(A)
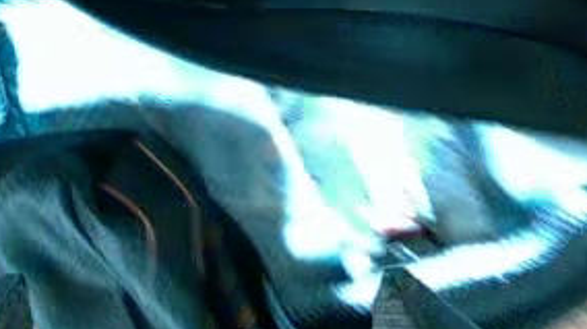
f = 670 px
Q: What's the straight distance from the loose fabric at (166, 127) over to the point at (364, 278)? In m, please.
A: 0.059 m.
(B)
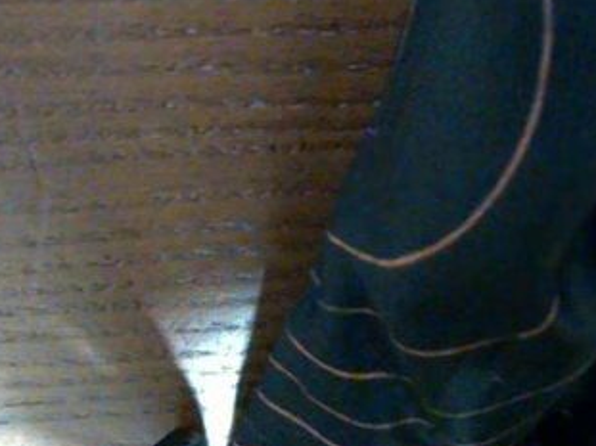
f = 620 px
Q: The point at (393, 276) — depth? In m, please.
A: 0.075 m.
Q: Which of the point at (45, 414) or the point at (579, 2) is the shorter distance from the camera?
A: The point at (579, 2).
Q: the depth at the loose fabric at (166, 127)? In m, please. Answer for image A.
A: 0.162 m.
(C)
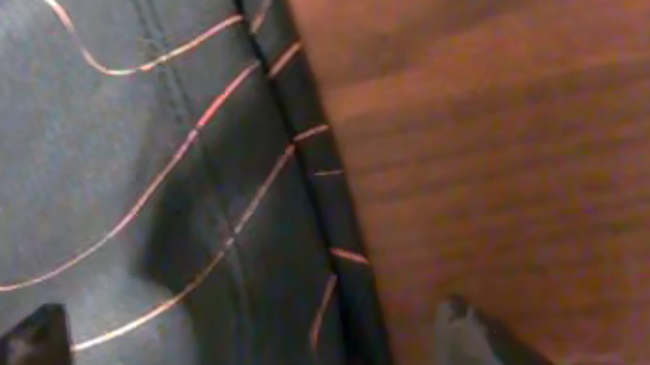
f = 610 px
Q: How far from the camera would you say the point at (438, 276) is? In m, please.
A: 0.101 m.
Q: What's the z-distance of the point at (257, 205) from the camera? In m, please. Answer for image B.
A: 0.081 m.
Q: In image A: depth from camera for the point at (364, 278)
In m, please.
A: 0.167 m.
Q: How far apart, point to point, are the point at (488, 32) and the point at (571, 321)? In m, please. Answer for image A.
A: 0.071 m.
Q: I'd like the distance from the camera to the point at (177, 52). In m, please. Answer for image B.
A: 0.074 m.
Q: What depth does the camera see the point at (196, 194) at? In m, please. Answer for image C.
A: 0.108 m.
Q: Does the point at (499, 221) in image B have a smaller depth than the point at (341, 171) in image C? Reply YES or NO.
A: YES.
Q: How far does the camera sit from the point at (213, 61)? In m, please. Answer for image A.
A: 0.147 m.
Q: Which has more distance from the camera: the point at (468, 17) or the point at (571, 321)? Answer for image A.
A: The point at (571, 321).
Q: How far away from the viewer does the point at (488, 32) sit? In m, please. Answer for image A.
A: 0.143 m.
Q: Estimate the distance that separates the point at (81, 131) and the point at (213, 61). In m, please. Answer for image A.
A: 0.042 m.
